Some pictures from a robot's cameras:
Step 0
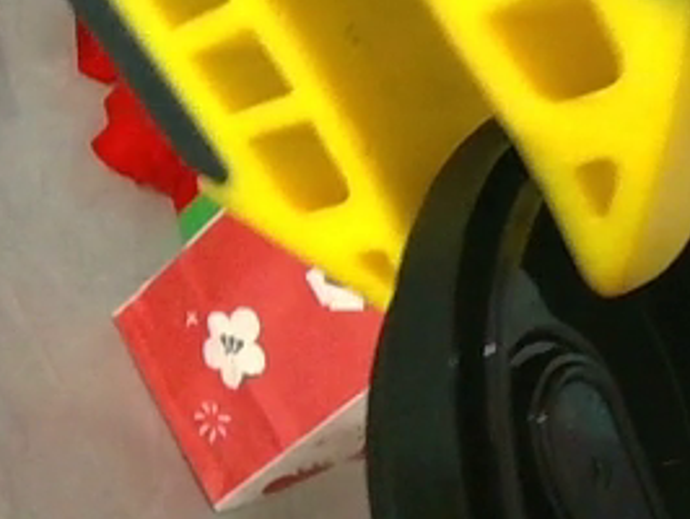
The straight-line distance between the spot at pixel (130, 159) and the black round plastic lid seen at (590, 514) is 20.1 in.
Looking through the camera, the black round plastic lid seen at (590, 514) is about 4.3 in away.
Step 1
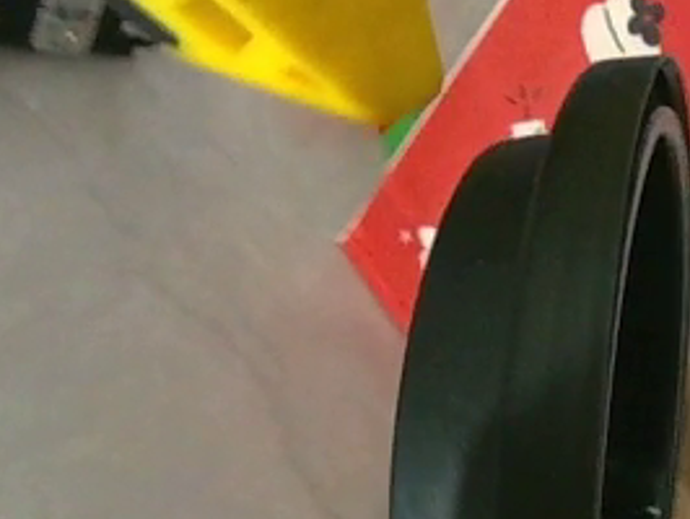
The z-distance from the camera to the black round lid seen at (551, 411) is 3.3 in.
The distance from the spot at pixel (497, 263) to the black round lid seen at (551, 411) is 0.9 in.
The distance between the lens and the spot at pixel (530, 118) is 17.5 in.
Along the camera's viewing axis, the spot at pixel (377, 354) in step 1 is 20.4 in out.
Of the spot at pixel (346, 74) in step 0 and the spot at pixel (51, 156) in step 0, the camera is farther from the spot at pixel (51, 156) in step 0.
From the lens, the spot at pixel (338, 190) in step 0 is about 4.5 in away.
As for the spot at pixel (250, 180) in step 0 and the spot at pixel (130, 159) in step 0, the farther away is the spot at pixel (130, 159) in step 0.
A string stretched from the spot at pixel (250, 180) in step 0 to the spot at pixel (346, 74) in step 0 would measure 0.7 in.
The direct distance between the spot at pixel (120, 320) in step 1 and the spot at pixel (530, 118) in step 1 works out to 7.9 in.
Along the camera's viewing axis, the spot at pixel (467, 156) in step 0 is 4.0 in out.
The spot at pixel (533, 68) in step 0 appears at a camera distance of 3.6 in.
